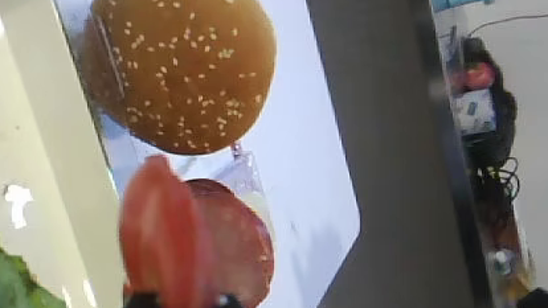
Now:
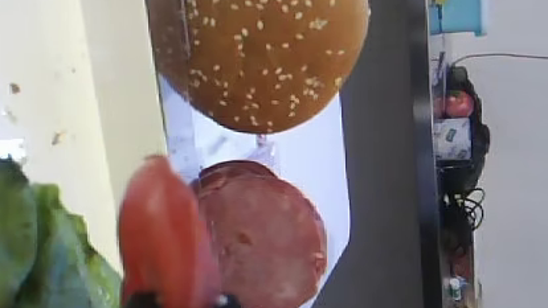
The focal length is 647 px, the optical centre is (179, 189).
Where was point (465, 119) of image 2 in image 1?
[485, 90]
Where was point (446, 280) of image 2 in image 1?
[490, 255]
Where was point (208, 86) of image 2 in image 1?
[145, 120]
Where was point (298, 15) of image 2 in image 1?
[207, 48]
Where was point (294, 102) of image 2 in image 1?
[222, 123]
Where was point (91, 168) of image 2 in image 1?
[47, 208]
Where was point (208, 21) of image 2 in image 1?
[131, 65]
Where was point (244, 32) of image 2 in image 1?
[163, 69]
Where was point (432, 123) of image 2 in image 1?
[450, 99]
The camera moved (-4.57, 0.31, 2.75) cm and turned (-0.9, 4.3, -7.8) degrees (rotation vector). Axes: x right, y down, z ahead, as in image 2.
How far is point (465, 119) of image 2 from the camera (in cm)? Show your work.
Match in image 1: (485, 90)
Lens distortion: small
Corrected for the turn = (485, 90) rotated by (0.9, -4.3, 7.8) degrees = (439, 121)
Shift in x = 439 - 465 = -26 px
Pixels from centre = 439 - 179 = 260 px
Depth = (focal length · move right - pixels from centre · move ahead) / shift = (647 · (-4.57) - 260 · 2.75) / (-26) = (-2956.79 - 715) / (-26) = -3671.79 / (-26) = 141.2 cm
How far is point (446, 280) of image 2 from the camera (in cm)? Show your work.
Match in image 1: (490, 255)
Lens distortion: small
Corrected for the turn = (490, 255) rotated by (0.9, -4.3, 7.8) degrees = (421, 280)
Shift in x = 421 - 446 = -25 px
Pixels from centre = 421 - 179 = 242 px
Depth = (focal length · move right - pixels from centre · move ahead) / shift = (647 · (-4.57) - 242 · 2.75) / (-25) = (-2956.79 - 665.5) / (-25) = -3622.29 / (-25) = 144.9 cm
